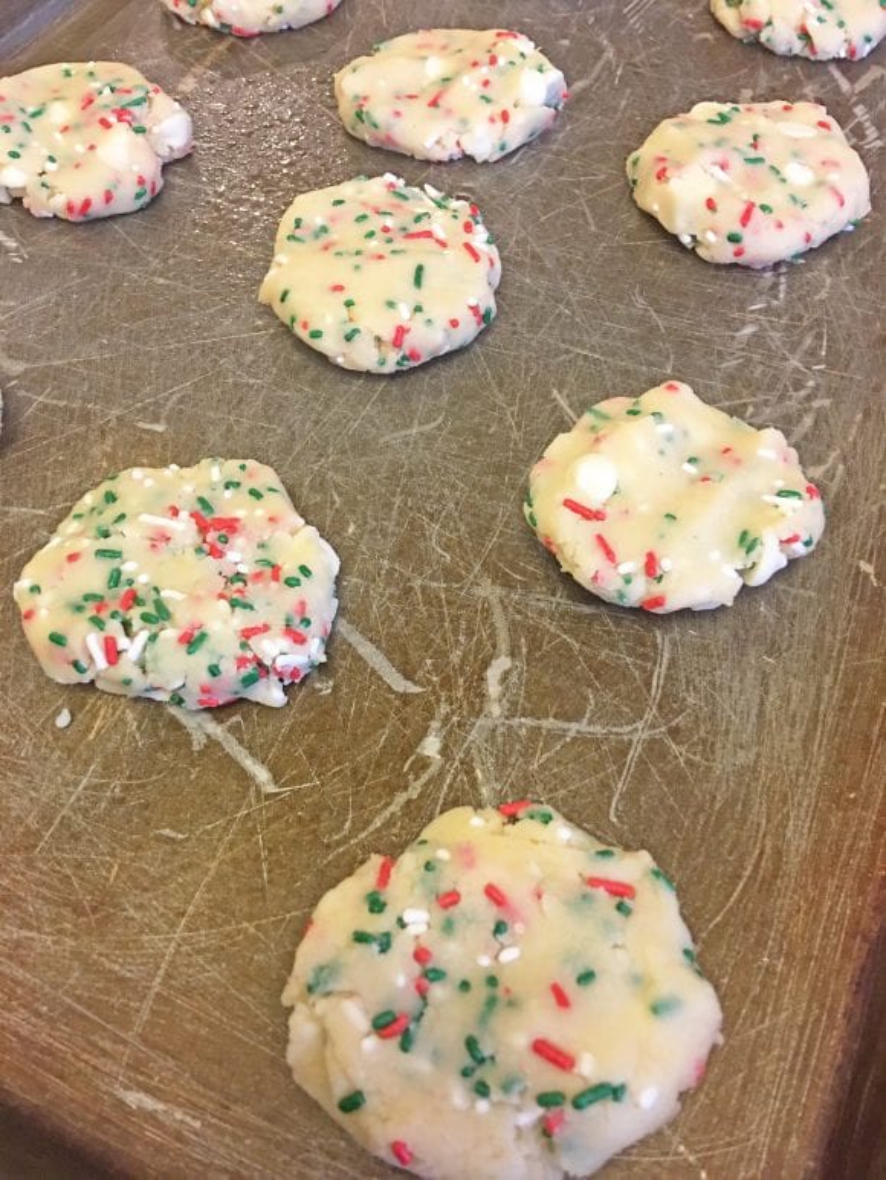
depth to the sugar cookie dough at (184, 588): 295 mm
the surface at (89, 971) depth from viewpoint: 269 mm
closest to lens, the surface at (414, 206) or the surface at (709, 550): the surface at (709, 550)
